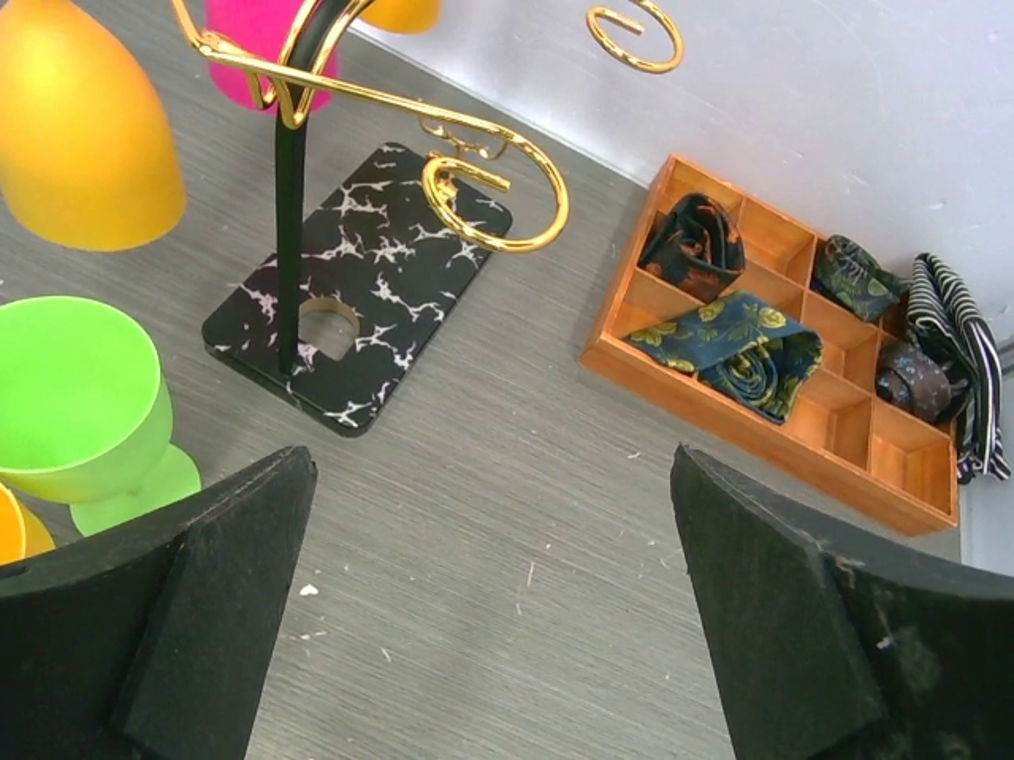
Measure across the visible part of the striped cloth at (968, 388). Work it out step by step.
Physical span ≈ 24.0 cm
Endpoints: (922, 253), (1000, 479)
Span in pixels = √((1000 - 922)² + (479 - 253)²) = 239 px
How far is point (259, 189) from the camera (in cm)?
52.9
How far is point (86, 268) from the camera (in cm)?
45.5
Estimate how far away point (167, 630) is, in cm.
8.5
